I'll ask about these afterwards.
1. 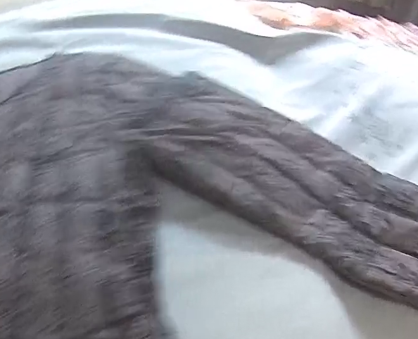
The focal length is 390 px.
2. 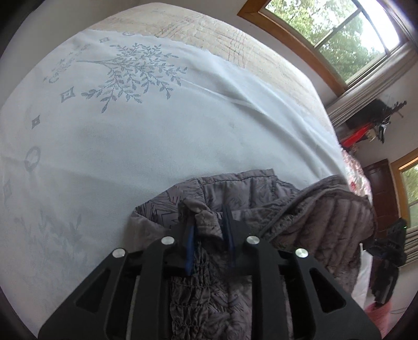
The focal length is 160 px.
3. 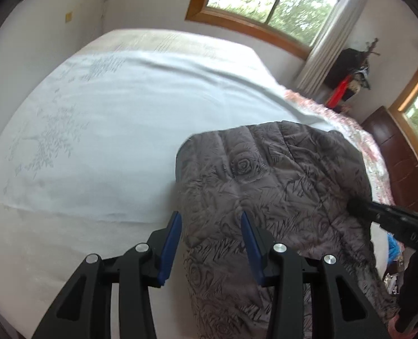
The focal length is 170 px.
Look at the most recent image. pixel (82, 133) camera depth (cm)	27.9
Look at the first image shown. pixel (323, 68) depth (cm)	53.6
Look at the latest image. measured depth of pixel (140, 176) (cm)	25.5
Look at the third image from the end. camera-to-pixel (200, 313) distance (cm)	27.7
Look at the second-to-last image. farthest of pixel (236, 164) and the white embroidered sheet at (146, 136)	pixel (236, 164)
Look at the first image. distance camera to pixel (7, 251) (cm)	28.4
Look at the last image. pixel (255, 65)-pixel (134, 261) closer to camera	pixel (134, 261)
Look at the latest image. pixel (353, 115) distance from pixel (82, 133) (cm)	301.2
